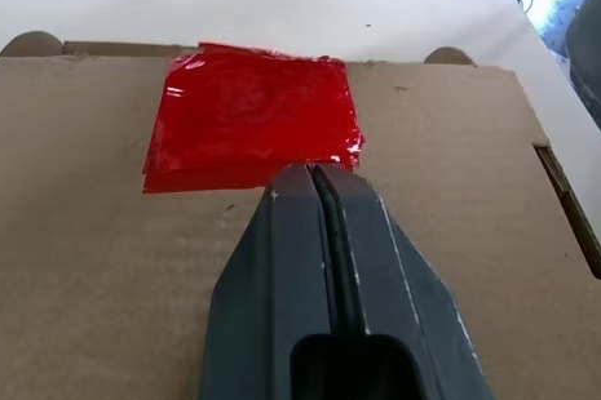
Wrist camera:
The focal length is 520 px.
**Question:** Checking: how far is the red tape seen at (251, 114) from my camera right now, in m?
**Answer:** 0.120 m, roughly.

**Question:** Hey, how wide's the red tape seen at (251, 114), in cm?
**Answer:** 4.6 cm

